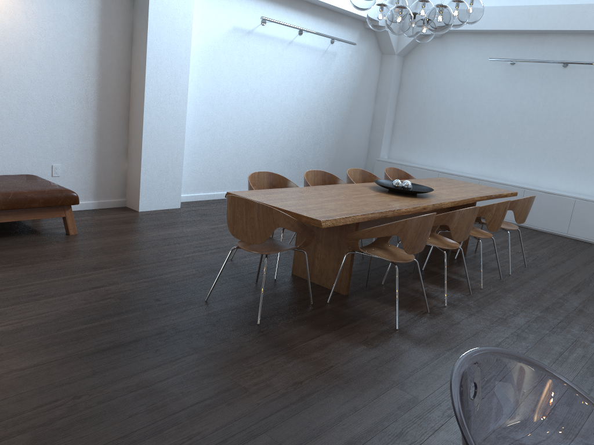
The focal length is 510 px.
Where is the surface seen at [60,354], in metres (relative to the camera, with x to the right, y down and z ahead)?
(-1.31, 0.73, 2.84)

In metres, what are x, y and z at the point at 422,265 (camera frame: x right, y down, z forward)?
(1.31, 0.45, 5.38)

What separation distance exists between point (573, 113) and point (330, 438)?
7.38m

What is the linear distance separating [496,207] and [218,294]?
8.79ft

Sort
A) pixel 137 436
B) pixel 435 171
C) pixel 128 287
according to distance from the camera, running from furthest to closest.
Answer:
pixel 435 171 > pixel 128 287 > pixel 137 436

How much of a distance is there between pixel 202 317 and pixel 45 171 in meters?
3.12

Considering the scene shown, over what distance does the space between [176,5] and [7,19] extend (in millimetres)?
1778

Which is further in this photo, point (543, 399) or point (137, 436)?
point (137, 436)

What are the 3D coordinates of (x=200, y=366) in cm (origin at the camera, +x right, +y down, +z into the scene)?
(-54, 81, 289)

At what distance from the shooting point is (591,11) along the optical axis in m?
7.37

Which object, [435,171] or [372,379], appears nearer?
[372,379]

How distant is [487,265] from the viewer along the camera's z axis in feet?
18.6

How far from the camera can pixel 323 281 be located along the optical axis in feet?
14.4

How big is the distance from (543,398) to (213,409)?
171 centimetres

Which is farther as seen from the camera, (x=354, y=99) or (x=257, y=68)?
(x=354, y=99)

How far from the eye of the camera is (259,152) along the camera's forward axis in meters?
7.86

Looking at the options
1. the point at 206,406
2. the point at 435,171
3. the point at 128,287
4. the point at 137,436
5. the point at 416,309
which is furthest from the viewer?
the point at 435,171

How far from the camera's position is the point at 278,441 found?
7.66ft

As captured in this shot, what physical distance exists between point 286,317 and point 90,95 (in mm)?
3649

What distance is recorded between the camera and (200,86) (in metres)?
6.76

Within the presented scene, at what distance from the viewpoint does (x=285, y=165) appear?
27.5 ft

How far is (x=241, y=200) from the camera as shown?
11.4 ft

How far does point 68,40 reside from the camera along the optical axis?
5.39 meters
